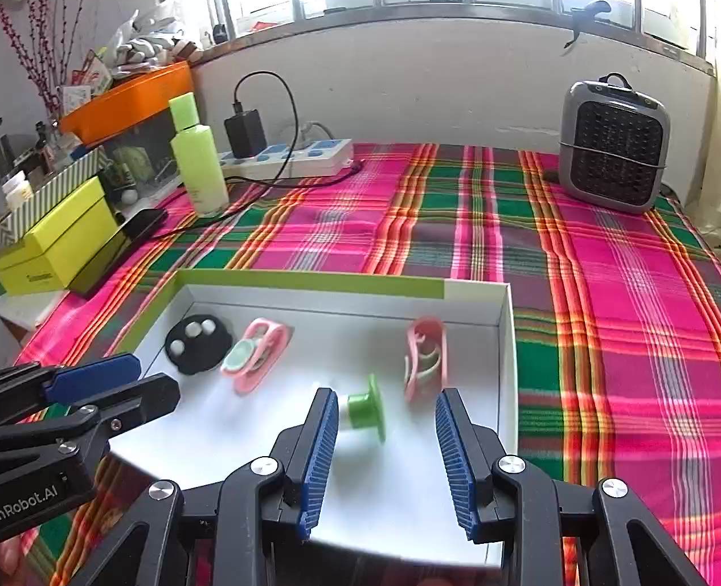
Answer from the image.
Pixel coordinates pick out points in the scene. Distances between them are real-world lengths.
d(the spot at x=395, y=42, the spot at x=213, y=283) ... 460 mm
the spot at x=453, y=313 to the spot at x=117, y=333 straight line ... 286 mm
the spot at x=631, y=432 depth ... 135 mm
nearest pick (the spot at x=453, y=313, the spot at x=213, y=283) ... the spot at x=453, y=313
